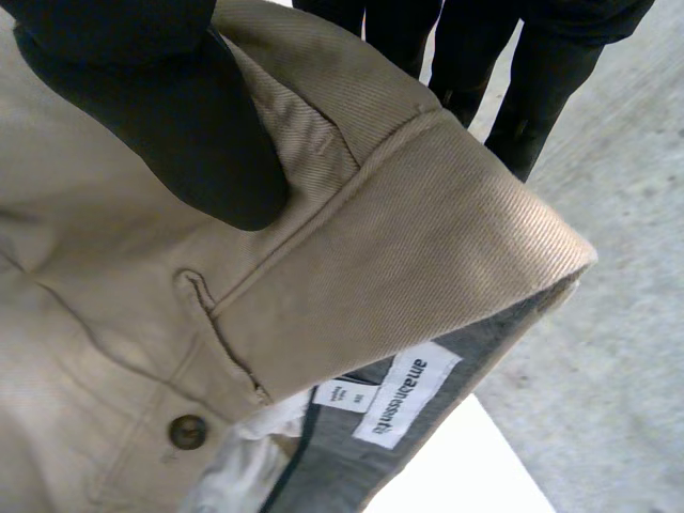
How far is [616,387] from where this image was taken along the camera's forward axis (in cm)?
53.6

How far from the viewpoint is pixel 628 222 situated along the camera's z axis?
1.770ft

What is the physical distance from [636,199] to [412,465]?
1.428 feet

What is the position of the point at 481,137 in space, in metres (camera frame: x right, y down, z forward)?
(0.224, -0.181, 0.657)

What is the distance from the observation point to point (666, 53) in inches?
20.81

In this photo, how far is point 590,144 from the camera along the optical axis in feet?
1.871

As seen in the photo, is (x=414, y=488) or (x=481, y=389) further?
(x=481, y=389)

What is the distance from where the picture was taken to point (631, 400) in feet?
1.725

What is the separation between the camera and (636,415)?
52.2 cm

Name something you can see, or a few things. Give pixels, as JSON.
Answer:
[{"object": "waistband", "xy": [449, 224]}, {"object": "tan trousers", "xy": [84, 320]}]

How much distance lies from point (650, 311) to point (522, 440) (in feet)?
0.802

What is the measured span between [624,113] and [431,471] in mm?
511

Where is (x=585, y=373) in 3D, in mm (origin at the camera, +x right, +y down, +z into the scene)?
(329, 161, 557)

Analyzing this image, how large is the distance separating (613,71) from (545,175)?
158 millimetres

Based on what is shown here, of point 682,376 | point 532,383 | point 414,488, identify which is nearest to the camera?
point 414,488

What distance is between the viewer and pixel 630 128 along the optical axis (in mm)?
545

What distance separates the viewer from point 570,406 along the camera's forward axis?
564mm

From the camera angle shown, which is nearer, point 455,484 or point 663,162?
point 455,484
